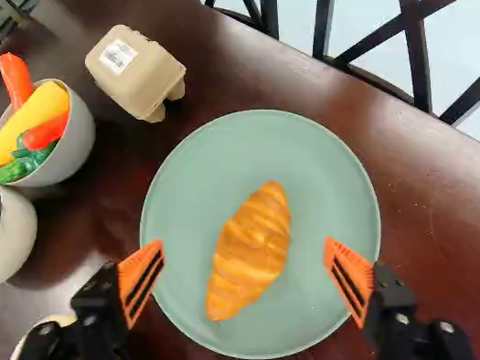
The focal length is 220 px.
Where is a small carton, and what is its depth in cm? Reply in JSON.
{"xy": [136, 73], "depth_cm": 26.7}
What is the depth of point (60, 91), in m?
0.311
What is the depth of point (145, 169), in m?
0.306
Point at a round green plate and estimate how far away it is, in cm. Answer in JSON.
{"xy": [331, 194], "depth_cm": 22.1}
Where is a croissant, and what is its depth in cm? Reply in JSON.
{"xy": [250, 250], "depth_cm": 19.0}
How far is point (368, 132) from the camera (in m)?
0.234
